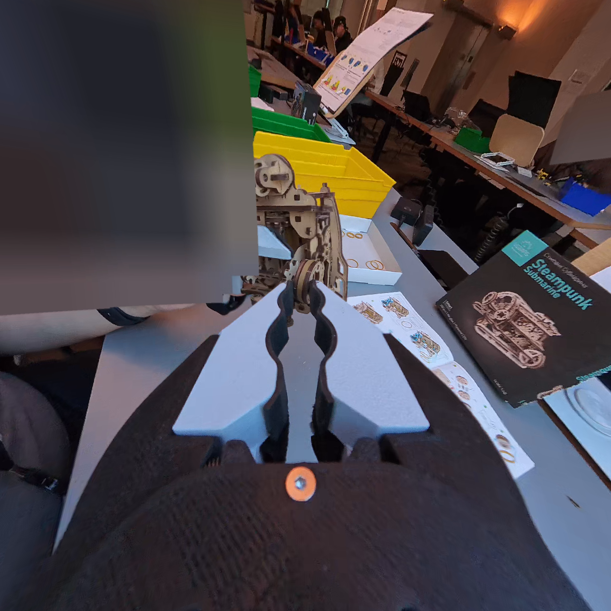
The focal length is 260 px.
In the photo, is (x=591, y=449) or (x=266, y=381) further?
(x=591, y=449)

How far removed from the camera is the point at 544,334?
0.34 m

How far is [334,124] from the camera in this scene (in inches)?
45.70

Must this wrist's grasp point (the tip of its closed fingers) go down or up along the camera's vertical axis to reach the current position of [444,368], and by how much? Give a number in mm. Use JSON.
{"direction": "down", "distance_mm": 108}

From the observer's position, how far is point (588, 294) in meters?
0.31

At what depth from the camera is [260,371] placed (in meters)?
0.08

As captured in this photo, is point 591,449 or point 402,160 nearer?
point 591,449

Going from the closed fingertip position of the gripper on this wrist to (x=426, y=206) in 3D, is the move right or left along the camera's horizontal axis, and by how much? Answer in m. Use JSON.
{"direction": "right", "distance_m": 0.322}

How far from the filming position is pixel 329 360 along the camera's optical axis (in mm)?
84

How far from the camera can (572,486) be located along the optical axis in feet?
1.04

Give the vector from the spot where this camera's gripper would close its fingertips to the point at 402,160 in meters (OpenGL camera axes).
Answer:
(1.510, 2.238, -3.837)

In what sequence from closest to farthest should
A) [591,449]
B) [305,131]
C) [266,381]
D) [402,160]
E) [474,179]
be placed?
1. [266,381]
2. [591,449]
3. [305,131]
4. [474,179]
5. [402,160]

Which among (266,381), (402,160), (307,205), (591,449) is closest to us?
(266,381)

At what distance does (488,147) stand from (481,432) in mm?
2650

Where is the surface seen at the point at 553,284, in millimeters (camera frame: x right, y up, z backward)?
(333, 27, -343)

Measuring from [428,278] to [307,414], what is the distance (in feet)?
1.35

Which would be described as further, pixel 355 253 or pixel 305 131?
pixel 305 131

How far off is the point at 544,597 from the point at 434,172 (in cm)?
283.7

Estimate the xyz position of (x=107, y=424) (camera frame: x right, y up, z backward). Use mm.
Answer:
(-186, -112, -241)

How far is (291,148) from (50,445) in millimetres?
704

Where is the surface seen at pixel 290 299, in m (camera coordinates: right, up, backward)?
(-0.008, 0.003, -0.129)

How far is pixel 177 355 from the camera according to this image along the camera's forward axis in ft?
0.99

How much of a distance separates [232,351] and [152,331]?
0.28m

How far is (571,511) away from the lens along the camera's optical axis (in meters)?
0.30

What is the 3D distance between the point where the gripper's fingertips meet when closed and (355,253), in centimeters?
41.6

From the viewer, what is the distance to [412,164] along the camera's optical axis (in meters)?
4.00

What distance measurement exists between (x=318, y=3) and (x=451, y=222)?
5681 millimetres
